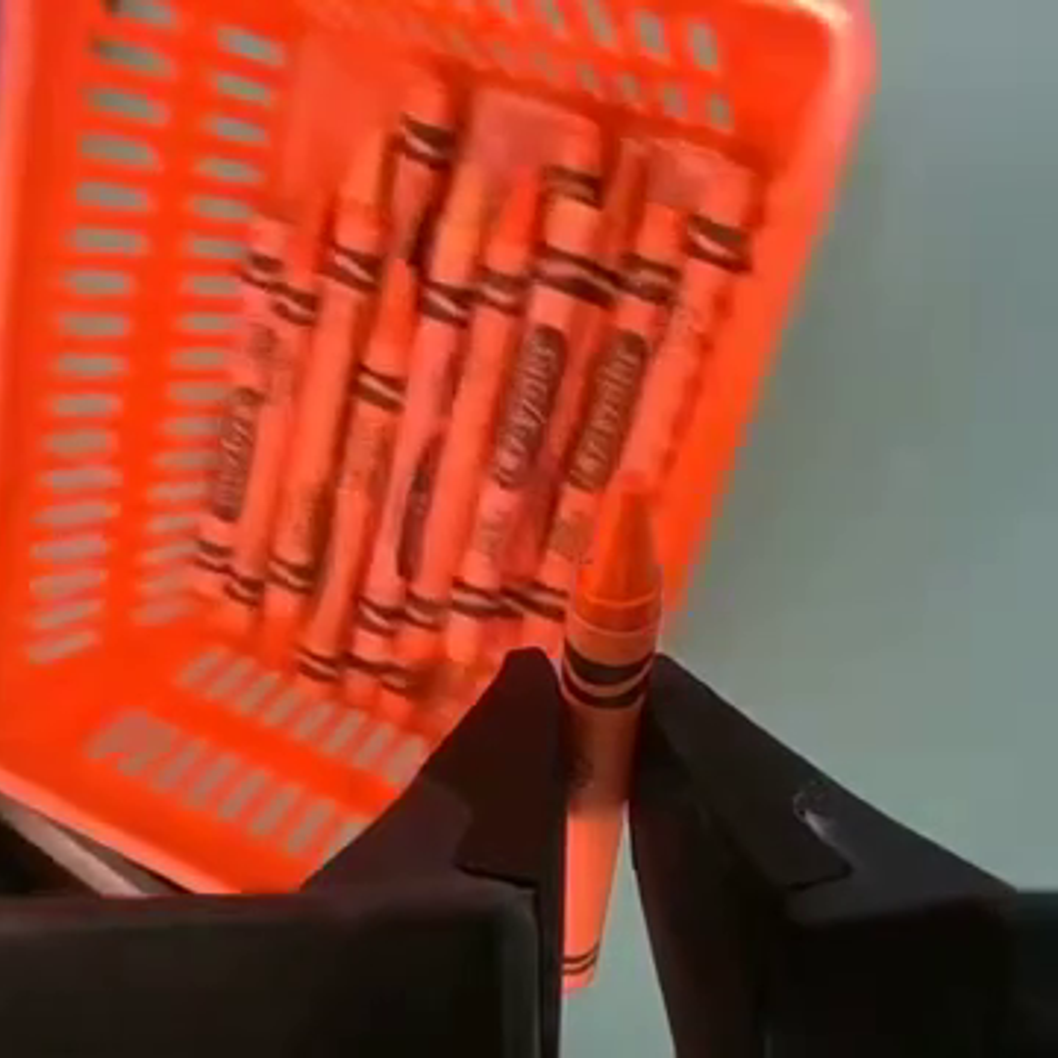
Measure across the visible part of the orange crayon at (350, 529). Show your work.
Actual span ~ 8.4 cm
Edge pixels: (320, 681), (403, 263)
Apparent span = sqrt((403 - 320)**2 + (681 - 263)**2) = 426 px
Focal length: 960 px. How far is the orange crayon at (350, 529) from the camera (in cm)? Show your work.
Depth = focal length * actual span / apparent span = 960 * 8.4 / 426 = 18.9 cm
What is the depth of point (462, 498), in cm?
17.6
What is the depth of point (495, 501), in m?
0.172
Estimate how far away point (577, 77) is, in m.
0.154
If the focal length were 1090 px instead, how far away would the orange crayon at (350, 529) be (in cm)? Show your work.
Depth = focal length * actual span / apparent span = 1090 * 8.4 / 426 = 21.5 cm
